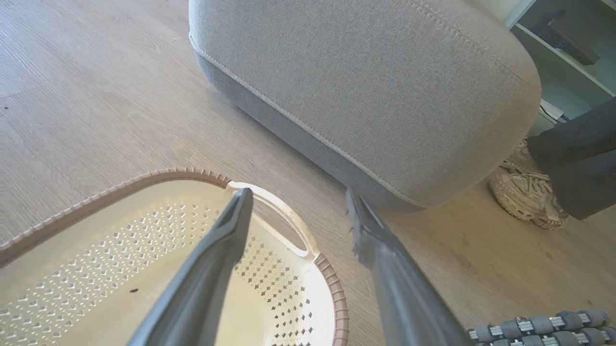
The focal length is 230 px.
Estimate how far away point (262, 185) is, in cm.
44.0
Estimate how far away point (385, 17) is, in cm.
28.7
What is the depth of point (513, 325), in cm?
27.2
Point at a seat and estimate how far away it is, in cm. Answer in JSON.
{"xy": [385, 86], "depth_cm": 31.5}
